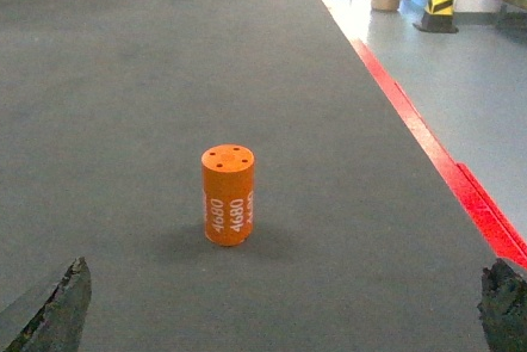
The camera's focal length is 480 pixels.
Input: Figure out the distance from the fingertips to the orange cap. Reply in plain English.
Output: Roughly 29.4 cm.
